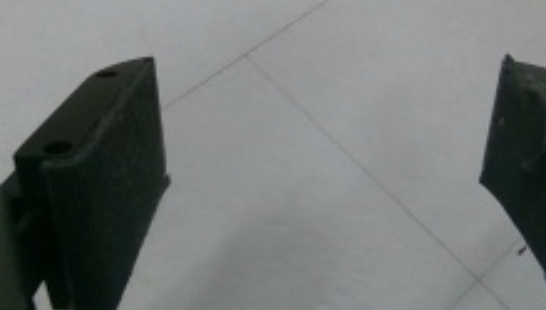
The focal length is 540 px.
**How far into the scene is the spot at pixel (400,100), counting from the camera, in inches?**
Maybe 6 in.

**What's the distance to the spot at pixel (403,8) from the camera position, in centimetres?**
About 17 cm from the camera.

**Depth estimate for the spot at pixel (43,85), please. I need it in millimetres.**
The camera is 161 mm from the spot at pixel (43,85).

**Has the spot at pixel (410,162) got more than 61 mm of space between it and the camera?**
Yes

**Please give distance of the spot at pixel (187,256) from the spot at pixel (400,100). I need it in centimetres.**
Somewhere around 7 cm.

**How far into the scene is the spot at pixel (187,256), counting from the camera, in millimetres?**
Looks like 133 mm.

